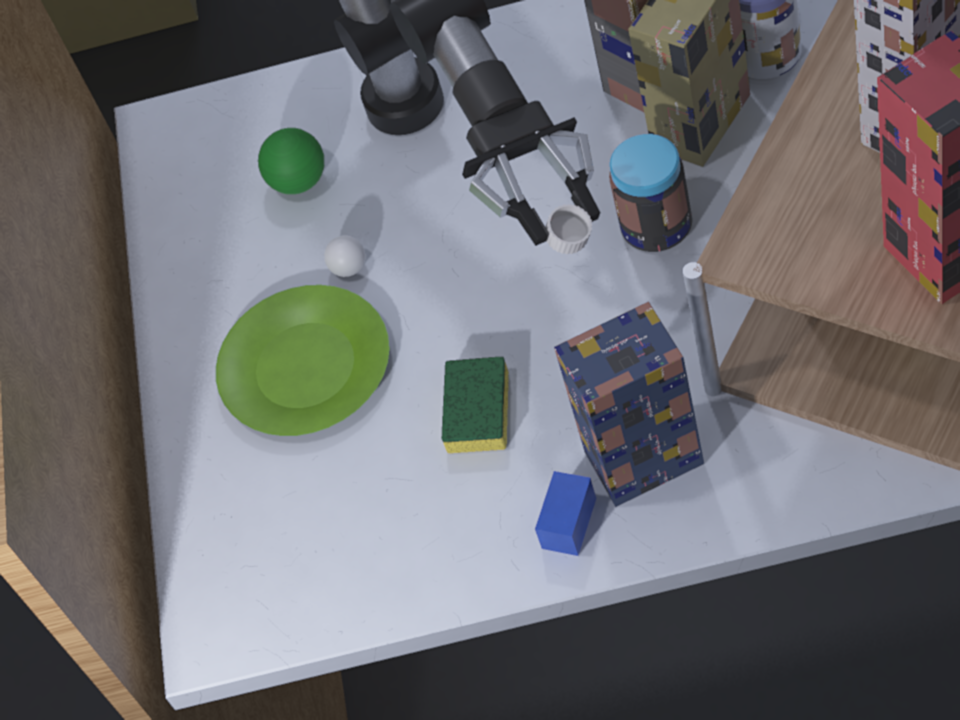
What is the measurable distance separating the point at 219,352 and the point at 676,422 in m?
0.47

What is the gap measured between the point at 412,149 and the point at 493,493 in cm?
41.3

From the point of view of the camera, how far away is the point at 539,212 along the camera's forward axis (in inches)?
77.26

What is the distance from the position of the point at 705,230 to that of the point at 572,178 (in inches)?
8.87

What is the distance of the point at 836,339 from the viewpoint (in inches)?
71.10

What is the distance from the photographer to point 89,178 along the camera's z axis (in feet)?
6.68

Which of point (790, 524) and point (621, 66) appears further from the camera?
point (621, 66)

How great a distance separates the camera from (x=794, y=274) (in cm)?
164.4

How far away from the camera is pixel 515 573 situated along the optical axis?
1.75 meters

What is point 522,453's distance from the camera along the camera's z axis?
1.82 m

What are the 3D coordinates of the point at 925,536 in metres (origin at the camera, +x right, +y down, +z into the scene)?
(0.601, 0.238, 2.726)

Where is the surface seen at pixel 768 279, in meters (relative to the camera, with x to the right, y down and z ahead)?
(0.235, -0.066, 1.646)

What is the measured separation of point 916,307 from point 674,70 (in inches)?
14.57

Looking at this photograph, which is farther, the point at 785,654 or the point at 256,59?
the point at 256,59

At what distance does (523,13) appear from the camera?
2107 mm

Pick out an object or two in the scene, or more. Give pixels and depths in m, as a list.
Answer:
- box (690,71): 1.842 m
- block (565,513): 1.734 m

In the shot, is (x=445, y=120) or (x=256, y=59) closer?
(x=445, y=120)

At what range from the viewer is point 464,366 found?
184.9 centimetres
